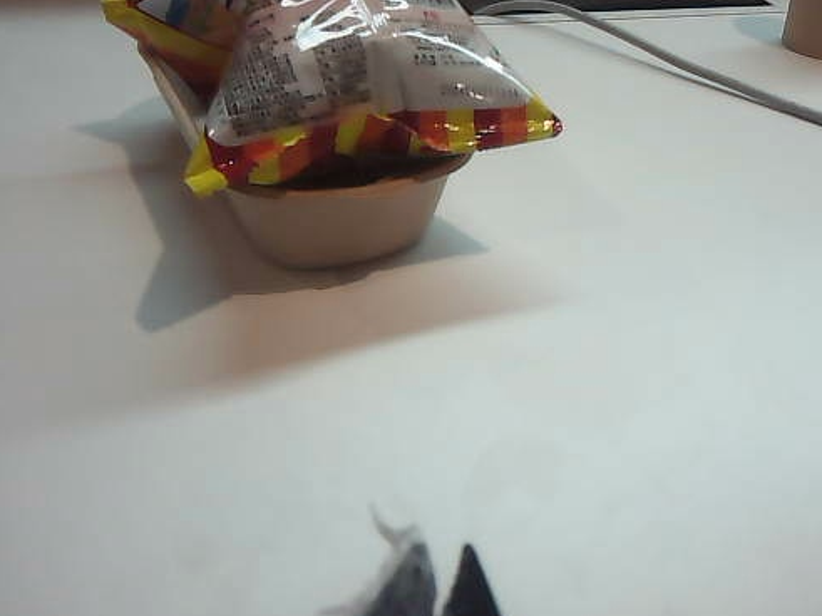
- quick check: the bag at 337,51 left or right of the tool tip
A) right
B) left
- B
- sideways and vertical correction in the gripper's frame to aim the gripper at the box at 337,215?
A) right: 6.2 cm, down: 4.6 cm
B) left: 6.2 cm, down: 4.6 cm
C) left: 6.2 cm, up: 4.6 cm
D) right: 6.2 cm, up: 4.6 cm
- B
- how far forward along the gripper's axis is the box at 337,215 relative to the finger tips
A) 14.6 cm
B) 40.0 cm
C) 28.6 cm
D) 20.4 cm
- D
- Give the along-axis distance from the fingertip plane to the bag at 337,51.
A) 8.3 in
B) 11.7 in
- A
